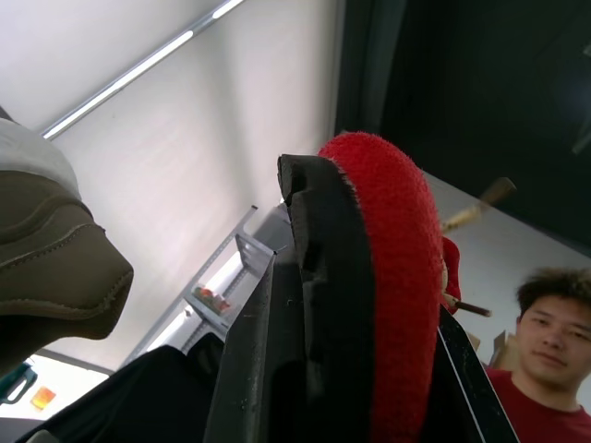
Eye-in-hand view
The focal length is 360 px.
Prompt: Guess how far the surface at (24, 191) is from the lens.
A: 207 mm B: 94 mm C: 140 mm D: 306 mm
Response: C: 140 mm

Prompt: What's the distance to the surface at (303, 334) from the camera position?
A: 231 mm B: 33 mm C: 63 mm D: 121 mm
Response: C: 63 mm

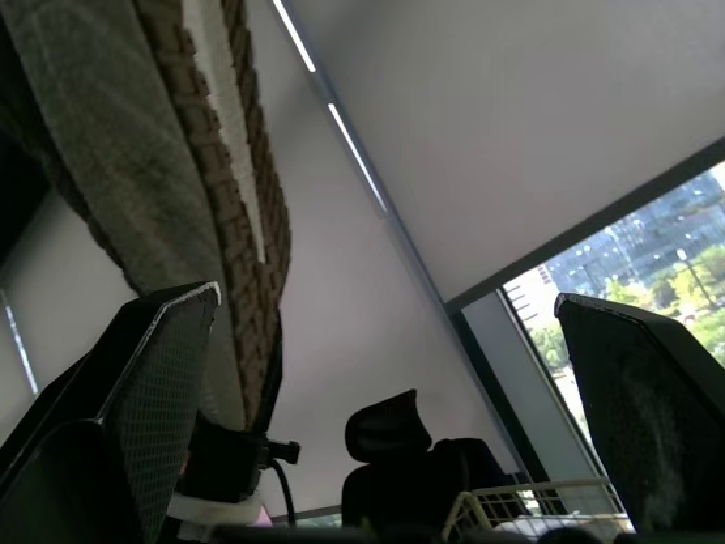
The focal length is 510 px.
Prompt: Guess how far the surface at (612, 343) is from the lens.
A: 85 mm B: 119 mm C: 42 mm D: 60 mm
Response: A: 85 mm

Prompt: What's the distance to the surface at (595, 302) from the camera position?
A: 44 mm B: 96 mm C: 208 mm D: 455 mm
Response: B: 96 mm

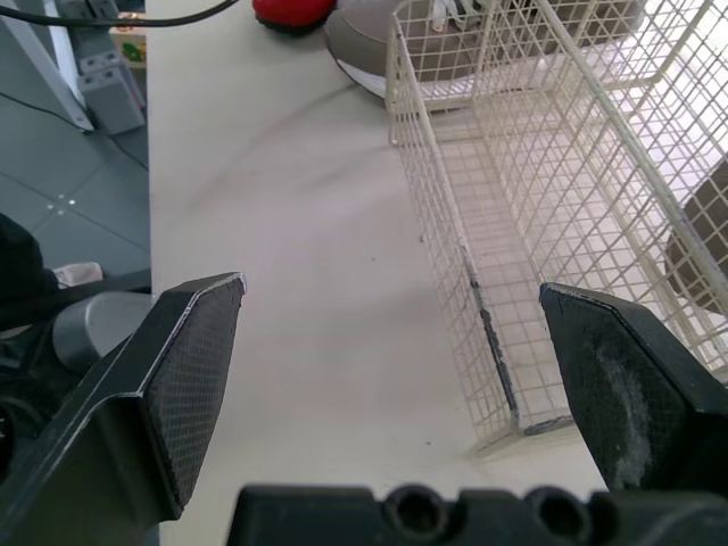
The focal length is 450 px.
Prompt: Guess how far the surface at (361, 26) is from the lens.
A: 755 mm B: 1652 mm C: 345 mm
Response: C: 345 mm

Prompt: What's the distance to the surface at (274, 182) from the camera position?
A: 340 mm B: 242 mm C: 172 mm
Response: A: 340 mm

